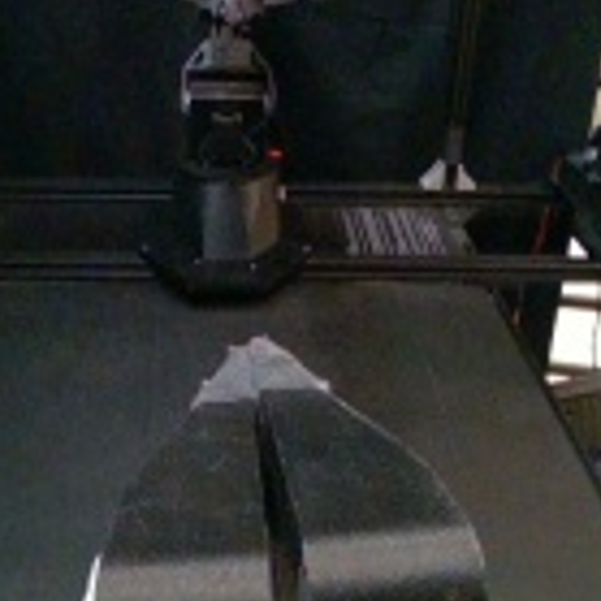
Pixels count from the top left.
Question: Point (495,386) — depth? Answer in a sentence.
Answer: The camera sees point (495,386) at a depth of 702 mm.

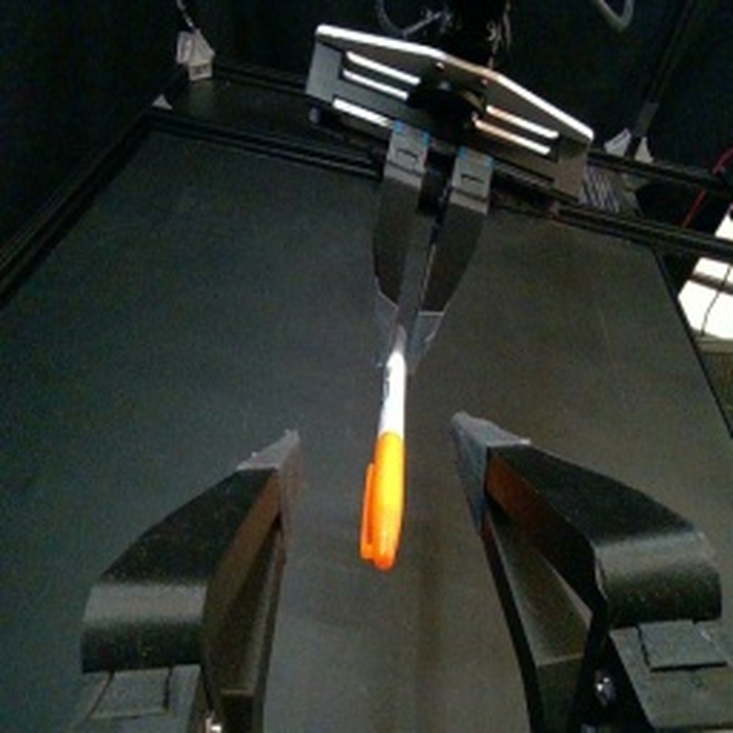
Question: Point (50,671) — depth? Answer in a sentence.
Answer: The camera sees point (50,671) at a depth of 279 mm.

